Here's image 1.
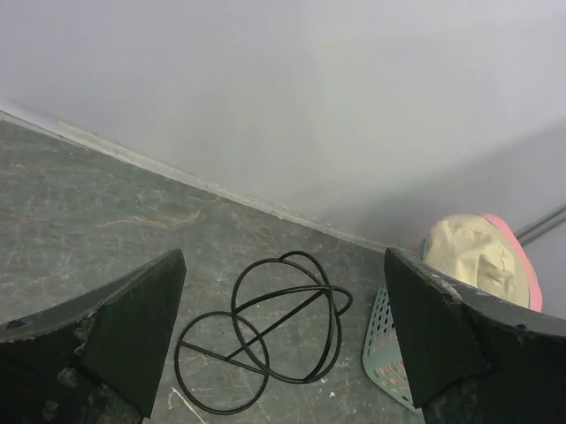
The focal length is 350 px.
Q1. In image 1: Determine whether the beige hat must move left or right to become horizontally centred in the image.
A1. left

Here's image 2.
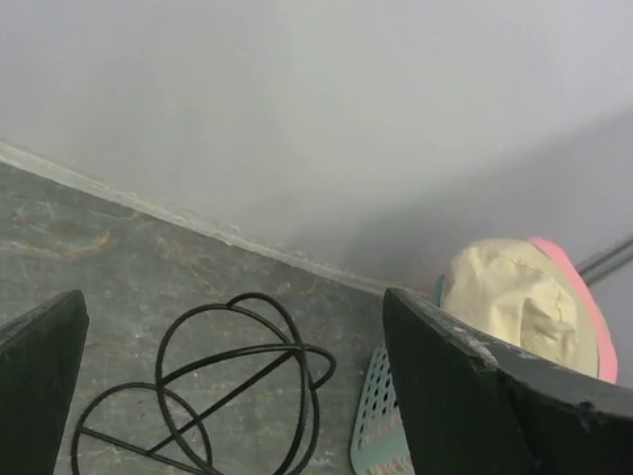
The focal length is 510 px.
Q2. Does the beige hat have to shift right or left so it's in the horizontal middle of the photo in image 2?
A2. left

